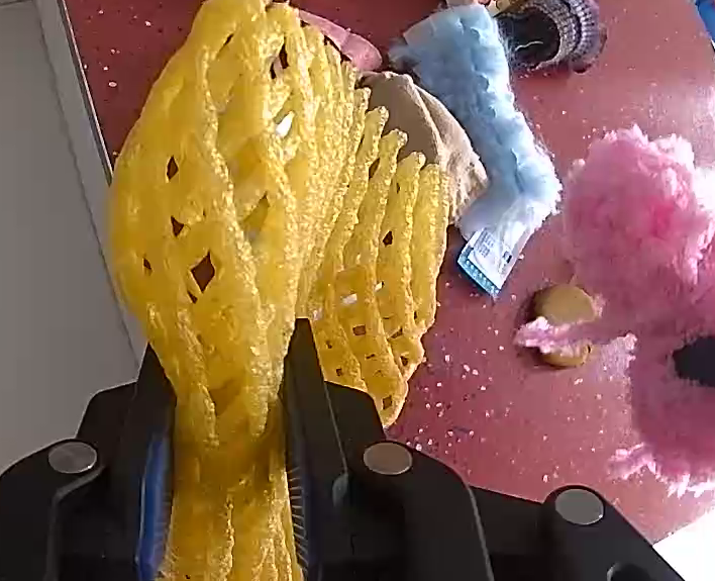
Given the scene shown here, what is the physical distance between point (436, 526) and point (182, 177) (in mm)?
55

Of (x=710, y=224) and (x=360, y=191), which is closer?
(x=360, y=191)

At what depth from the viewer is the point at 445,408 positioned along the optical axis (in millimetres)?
338

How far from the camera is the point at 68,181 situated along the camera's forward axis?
0.901 ft

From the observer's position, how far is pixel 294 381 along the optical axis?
95 mm

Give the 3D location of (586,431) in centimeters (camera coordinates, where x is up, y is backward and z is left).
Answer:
(-9.3, -37.5, -14.8)

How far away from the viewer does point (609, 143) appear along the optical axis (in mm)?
240

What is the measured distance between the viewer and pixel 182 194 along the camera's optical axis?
0.08 meters

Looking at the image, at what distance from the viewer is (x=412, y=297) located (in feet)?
0.45

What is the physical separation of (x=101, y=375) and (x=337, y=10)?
0.25 m

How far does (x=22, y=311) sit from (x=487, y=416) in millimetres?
251

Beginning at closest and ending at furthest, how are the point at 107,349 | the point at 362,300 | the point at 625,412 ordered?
the point at 362,300
the point at 107,349
the point at 625,412

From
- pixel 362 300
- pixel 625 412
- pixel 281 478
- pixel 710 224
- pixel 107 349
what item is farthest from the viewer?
pixel 625 412

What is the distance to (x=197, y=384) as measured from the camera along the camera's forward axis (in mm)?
88

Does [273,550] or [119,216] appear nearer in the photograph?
[119,216]

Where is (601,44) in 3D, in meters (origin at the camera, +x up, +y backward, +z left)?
(0.162, -0.393, -0.180)

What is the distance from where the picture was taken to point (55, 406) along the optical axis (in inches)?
10.12

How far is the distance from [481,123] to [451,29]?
0.193 feet

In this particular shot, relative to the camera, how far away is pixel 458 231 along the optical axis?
1.178ft

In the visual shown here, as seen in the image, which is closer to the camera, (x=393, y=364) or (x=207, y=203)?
(x=207, y=203)

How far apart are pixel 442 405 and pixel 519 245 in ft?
0.36

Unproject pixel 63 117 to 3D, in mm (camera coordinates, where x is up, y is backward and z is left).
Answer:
(84, -277, 146)

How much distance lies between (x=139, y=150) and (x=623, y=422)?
0.39 m
